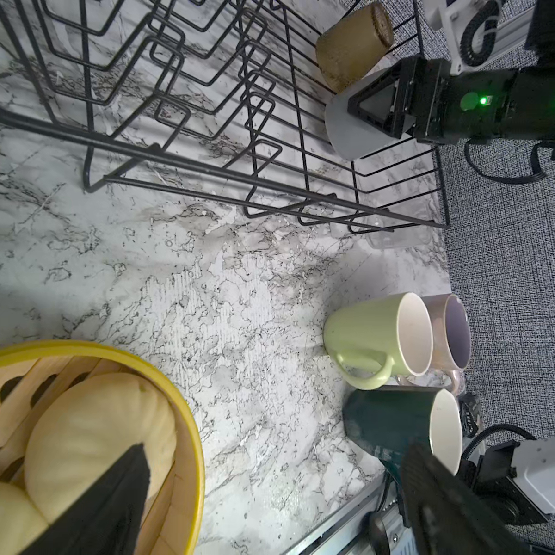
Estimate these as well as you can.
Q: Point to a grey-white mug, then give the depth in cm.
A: (347, 137), 39.1 centimeters
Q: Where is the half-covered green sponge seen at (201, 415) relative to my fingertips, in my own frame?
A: not found
